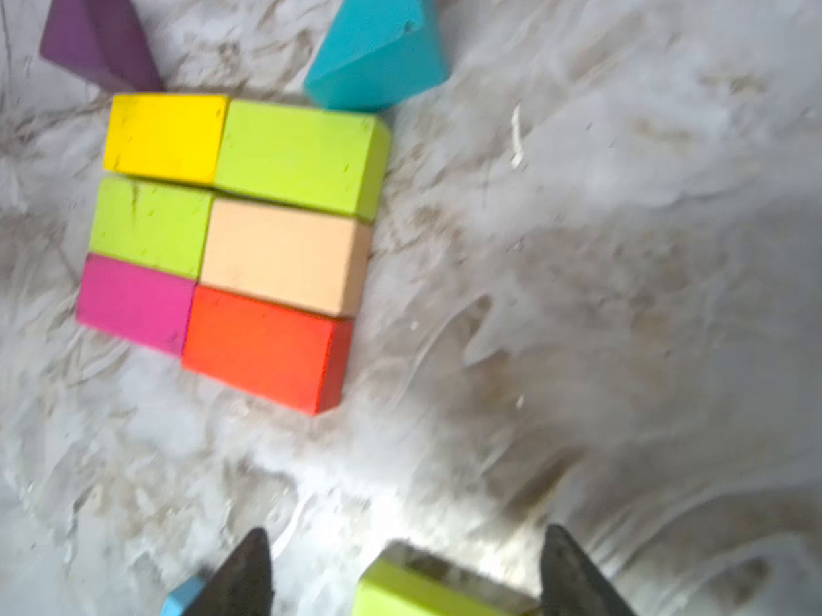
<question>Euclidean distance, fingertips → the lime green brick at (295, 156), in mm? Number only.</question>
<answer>116</answer>
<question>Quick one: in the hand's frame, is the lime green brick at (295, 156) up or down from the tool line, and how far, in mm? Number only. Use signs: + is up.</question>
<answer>61</answer>
